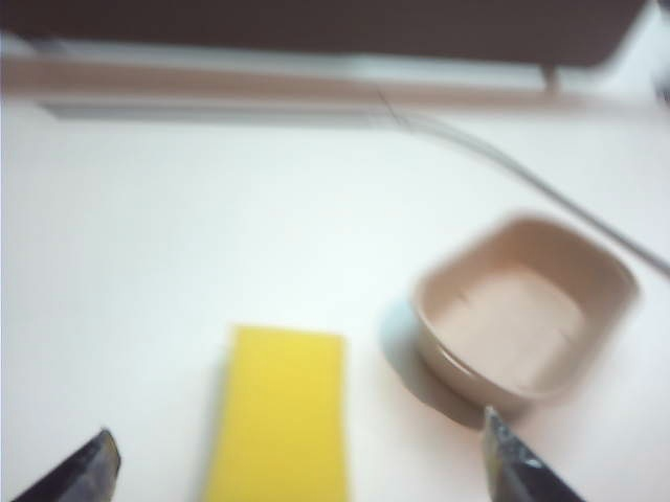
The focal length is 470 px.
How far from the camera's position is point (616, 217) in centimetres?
51.9

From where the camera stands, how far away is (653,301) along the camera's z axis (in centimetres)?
42.4

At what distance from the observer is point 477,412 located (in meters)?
0.306

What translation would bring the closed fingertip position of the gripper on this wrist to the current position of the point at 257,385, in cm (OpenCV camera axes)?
(-3.7, 3.2, 15.6)

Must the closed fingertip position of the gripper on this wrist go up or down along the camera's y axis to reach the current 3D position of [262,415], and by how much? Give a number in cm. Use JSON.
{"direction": "down", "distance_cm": 4.4}

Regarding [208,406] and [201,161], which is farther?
[201,161]

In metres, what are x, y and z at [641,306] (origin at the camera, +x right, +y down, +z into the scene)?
(0.259, 0.048, 0.416)

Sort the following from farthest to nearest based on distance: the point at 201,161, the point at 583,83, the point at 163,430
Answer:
the point at 583,83 > the point at 201,161 > the point at 163,430

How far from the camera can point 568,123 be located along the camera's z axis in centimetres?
68.3

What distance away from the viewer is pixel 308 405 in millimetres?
247

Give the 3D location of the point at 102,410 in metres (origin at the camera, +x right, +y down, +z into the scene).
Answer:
(-0.132, 0.087, 0.262)

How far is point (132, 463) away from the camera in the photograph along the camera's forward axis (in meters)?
0.245

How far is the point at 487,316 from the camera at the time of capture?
0.369 m

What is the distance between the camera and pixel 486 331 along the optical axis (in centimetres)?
35.7

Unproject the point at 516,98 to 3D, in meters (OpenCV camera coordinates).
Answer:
(0.259, -0.231, 0.717)

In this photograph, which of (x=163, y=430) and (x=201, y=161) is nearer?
(x=163, y=430)

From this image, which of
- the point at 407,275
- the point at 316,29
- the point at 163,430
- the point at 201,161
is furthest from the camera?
the point at 316,29

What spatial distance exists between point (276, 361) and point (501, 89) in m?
0.627

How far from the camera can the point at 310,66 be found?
23.84 inches

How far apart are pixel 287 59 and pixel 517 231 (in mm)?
369

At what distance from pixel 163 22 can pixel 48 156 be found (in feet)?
0.700

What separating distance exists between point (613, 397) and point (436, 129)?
0.371 metres

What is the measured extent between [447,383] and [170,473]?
0.552 feet

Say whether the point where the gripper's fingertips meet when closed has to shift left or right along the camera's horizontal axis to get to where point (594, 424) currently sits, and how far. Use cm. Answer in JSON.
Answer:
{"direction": "right", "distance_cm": 17.5}

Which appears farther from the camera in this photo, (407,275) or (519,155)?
(519,155)

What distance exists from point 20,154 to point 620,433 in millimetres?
513

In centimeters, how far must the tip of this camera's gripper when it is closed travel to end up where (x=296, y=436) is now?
14.8
